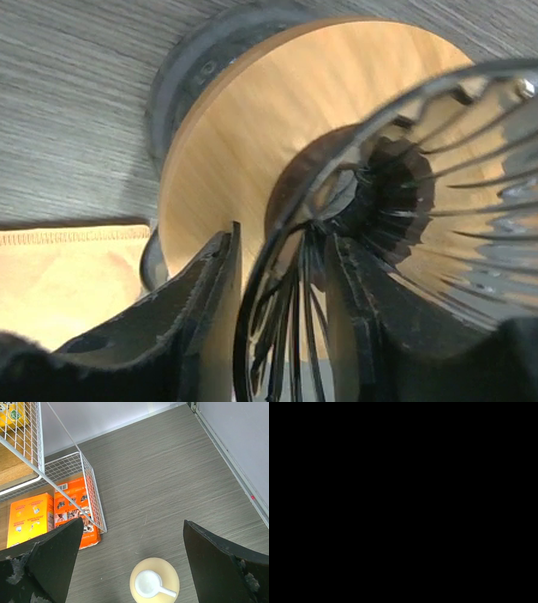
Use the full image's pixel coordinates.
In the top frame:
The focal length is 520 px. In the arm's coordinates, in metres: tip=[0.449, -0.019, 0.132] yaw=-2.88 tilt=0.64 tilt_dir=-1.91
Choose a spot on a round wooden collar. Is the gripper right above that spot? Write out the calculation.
Round wooden collar: at (268, 116)
Spot straight below the gripper: (285, 240)
Error right in the picture ≈ -0.001 m
Error up in the picture ≈ 0.034 m
Picture right, in the arm's axes = (cos(yaw), sin(yaw)) = (cos(-2.88), sin(-2.88)) = (-0.966, -0.259)
Picture up, in the arm's axes = (-sin(yaw), cos(yaw)) = (0.259, -0.966)
Move = error right × picture right + error up × picture up = -0.001 × (-0.966, -0.259) + 0.034 × (0.259, -0.966) = (0.010, -0.033) m
New position = tip + move = (0.449, -0.019) + (0.010, -0.033) = (0.459, -0.052) m
Length of the move = √(0.010² + (-0.033)²) = 0.034 m
Lined up (within 0.02 m)? 0.034 ≥ 0.02, so no
